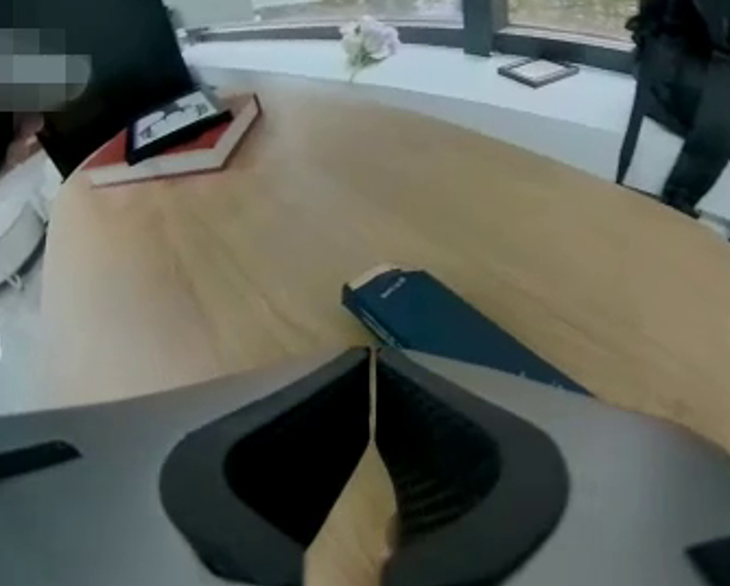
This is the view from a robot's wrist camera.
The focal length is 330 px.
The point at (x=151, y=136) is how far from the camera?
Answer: 37.2 centimeters
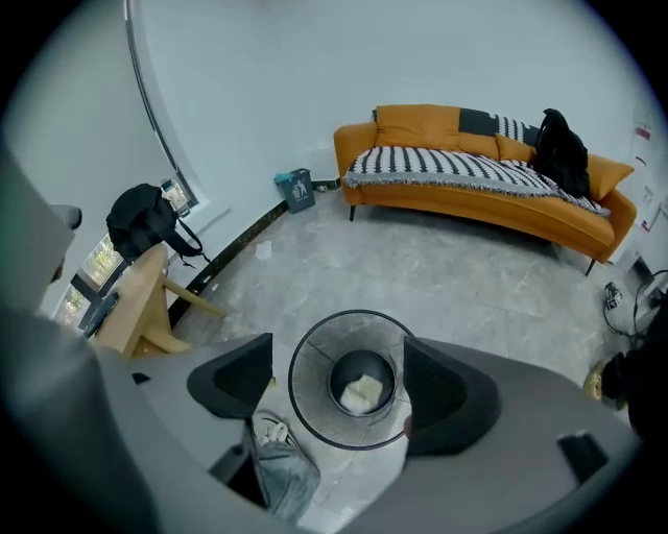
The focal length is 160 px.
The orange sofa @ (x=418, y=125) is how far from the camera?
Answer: 66.3 centimeters
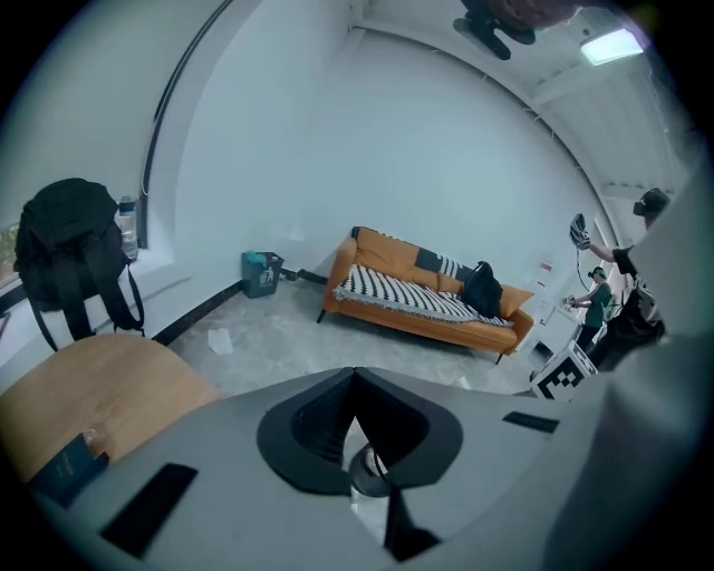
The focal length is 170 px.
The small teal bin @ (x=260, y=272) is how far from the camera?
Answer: 101.9 centimeters
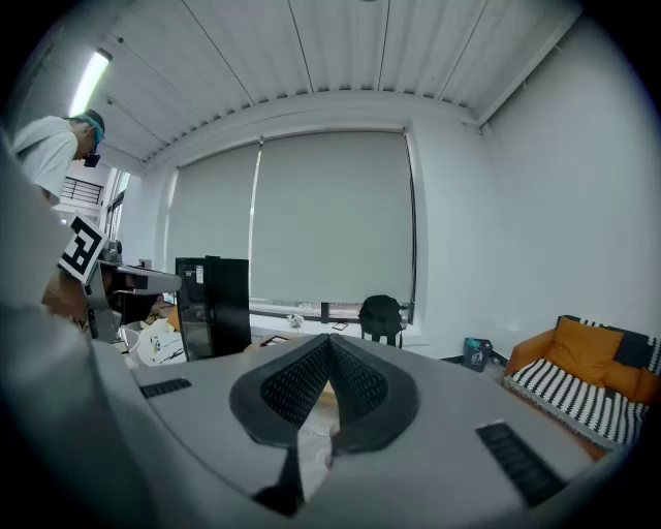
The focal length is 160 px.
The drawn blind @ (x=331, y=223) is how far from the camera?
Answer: 151.2 centimeters
